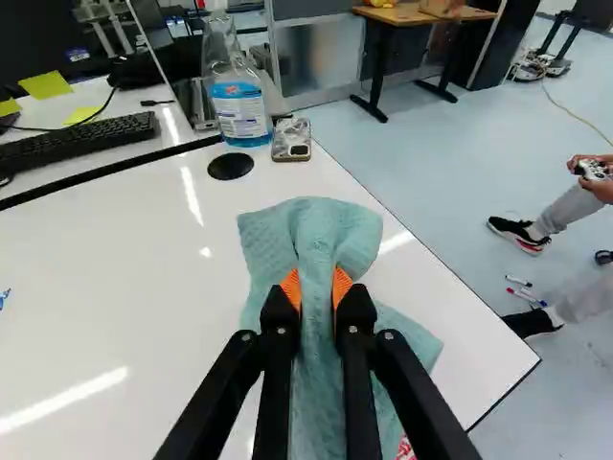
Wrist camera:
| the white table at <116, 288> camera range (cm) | 29.3 |
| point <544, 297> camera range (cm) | 111.8 |
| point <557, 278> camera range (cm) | 118.1 |
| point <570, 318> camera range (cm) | 86.8 |
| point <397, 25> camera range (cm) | 154.0 |
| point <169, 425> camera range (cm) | 20.9 |
